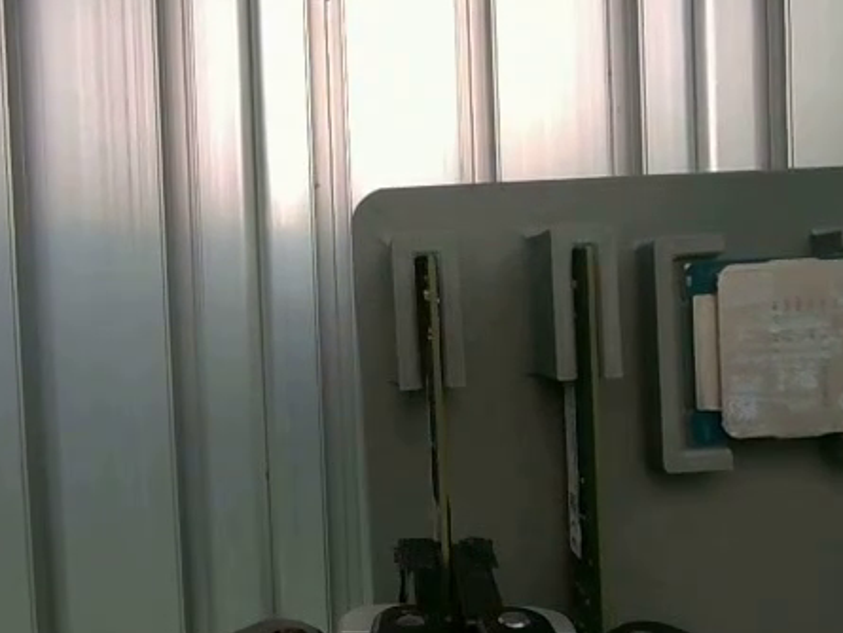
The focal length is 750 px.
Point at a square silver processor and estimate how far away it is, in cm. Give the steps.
Pixel: (800, 334)
Edges: (797, 261), (804, 437)
Apparent size = √((804 - 797)² + (437 - 261)²) = 176 px
Actual size ≈ 4.3 cm
Distance = focal length × actual size / apparent size = 750 × 4.3 / 176 = 18.3 cm
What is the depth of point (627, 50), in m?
0.202
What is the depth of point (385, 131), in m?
0.197
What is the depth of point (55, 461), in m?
0.197
